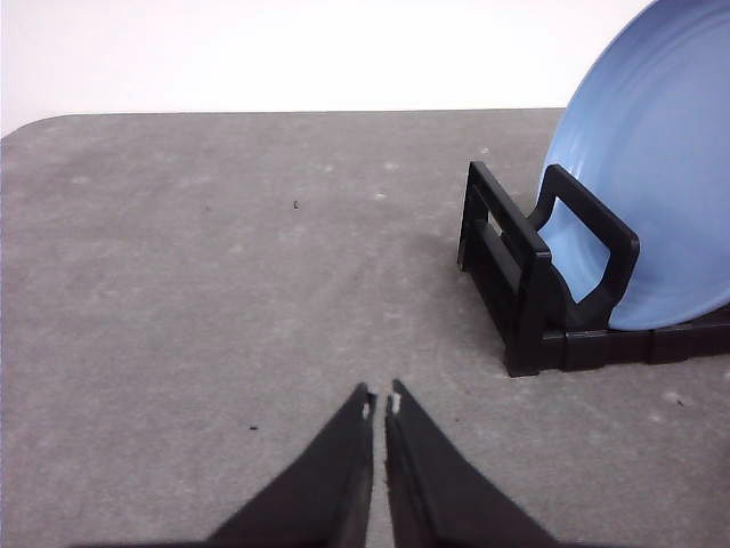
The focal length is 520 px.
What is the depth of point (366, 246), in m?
0.403
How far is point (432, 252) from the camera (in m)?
0.396
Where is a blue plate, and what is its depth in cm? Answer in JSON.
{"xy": [642, 134], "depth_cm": 33.3}
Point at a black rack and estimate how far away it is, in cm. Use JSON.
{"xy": [551, 331], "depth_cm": 28.5}
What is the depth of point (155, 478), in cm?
23.2
